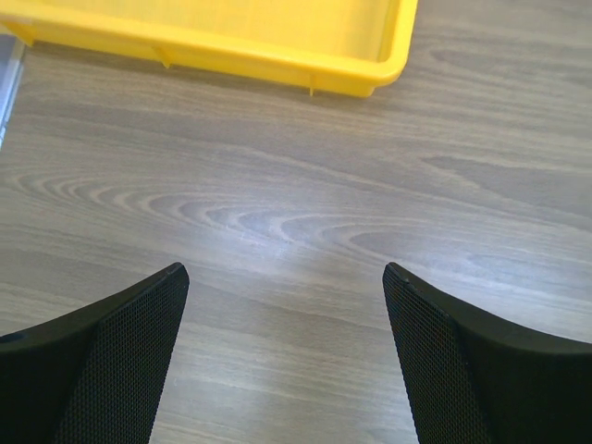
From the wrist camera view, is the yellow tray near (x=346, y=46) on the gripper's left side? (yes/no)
No
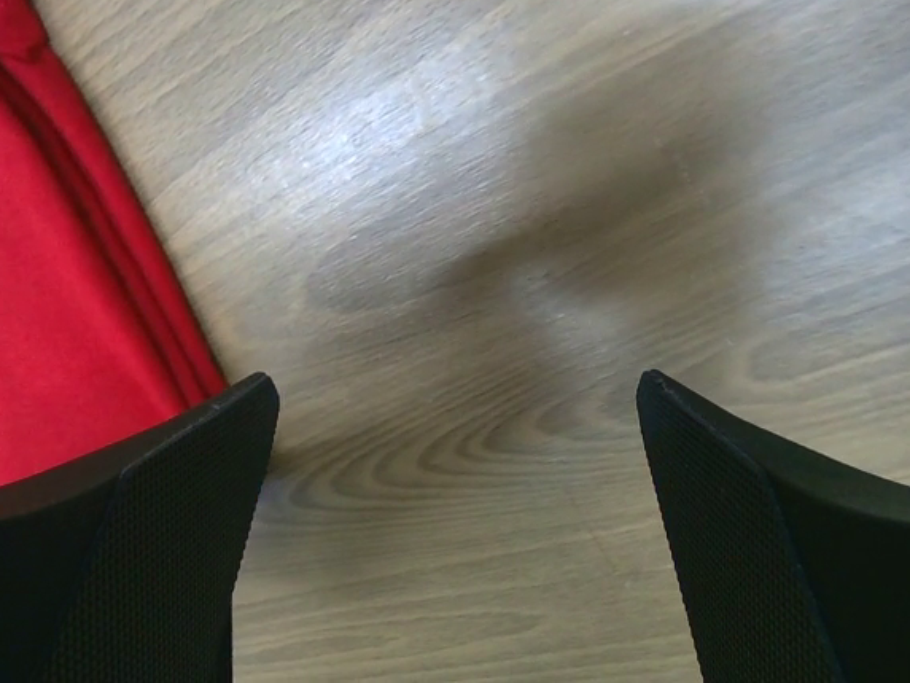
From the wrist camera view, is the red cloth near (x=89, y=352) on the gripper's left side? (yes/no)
Yes
